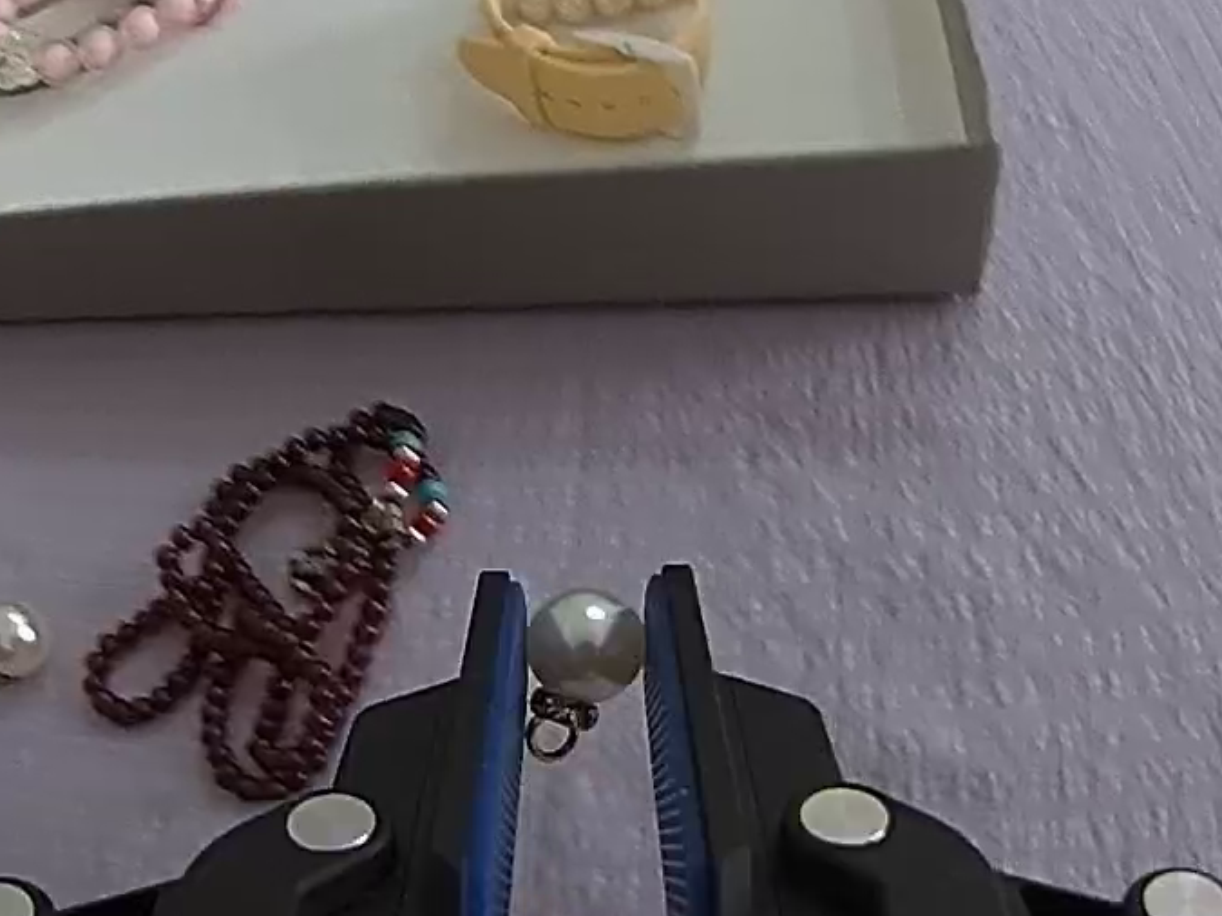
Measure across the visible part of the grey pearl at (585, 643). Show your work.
Real size ≈ 1.2 cm
Edge pixels: (568, 697), (602, 594)
Size in the image = √((602 - 568)² + (697 - 594)²) = 108 px
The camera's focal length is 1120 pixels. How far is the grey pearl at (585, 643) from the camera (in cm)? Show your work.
Depth = focal length × real size / size in the image = 1120 × 1.2 / 108 = 12.4 cm
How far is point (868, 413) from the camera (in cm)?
18.2
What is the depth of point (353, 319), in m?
0.215
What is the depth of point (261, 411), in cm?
20.3
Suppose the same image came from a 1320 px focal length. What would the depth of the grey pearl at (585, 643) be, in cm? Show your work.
Depth = focal length × real size / size in the image = 1320 × 1.2 / 108 = 14.7 cm
